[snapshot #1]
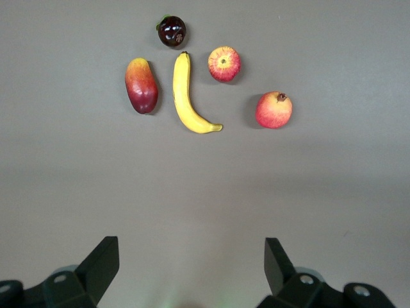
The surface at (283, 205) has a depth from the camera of 621 millimeters.
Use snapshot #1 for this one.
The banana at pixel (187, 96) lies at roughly 558 millimeters from the camera.
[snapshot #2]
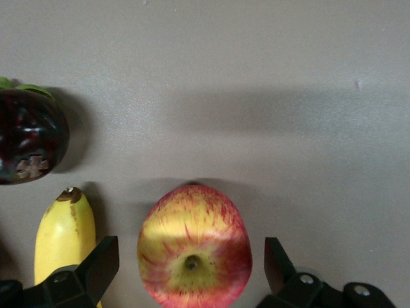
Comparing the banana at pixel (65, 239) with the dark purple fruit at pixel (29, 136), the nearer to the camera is the dark purple fruit.
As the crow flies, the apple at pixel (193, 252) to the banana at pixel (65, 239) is 93 millimeters.
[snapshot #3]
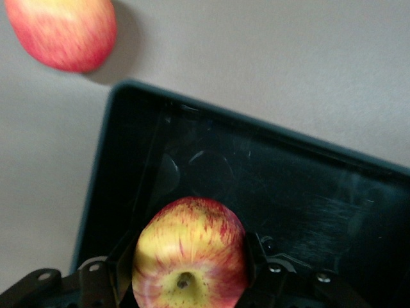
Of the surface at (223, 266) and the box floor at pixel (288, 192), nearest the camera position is the surface at (223, 266).
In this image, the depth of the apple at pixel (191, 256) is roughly 122 millimeters.
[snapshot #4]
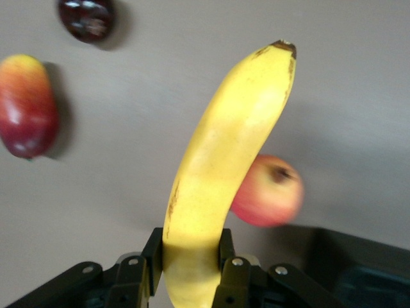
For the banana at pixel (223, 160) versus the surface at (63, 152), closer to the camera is the banana at pixel (223, 160).
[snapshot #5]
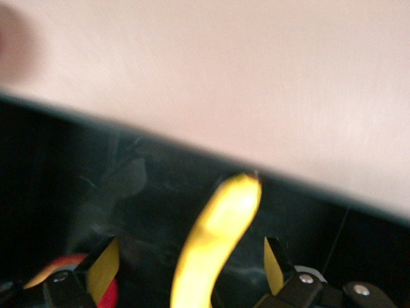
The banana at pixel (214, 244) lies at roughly 201 millimeters from the camera.
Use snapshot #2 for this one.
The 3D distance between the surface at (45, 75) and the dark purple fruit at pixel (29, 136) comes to 61 millimeters.
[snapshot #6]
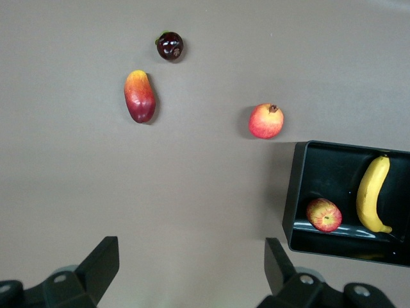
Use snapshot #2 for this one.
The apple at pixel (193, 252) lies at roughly 133 millimeters from the camera.
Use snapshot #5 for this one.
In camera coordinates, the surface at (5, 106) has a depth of 218 millimeters.
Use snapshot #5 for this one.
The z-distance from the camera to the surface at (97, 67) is 230 millimeters.
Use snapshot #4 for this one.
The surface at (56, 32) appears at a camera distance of 309 millimeters.
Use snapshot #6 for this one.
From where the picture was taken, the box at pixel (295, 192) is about 550 millimeters away.
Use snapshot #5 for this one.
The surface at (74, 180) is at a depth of 242 millimeters.
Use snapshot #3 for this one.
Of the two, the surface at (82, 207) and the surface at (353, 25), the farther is the surface at (82, 207).
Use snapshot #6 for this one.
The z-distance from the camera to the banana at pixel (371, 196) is 565 millimeters.
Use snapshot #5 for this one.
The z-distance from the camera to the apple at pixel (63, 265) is 211 millimeters.
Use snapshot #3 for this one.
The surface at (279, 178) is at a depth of 252 millimeters.
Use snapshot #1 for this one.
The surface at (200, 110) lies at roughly 592 millimeters from the camera.
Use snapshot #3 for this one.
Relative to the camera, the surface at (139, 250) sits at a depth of 131 millimeters.
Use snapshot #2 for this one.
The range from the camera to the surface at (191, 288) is 136 millimeters.
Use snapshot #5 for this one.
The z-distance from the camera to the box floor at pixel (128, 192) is 240 millimeters.
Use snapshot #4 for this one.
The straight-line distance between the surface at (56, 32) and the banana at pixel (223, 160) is 315 millimeters.
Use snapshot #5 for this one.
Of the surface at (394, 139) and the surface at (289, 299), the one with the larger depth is the surface at (394, 139).
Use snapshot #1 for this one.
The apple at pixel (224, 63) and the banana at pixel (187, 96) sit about 110 millimeters from each other.
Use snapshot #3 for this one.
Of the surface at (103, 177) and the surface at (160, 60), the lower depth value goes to the surface at (103, 177).
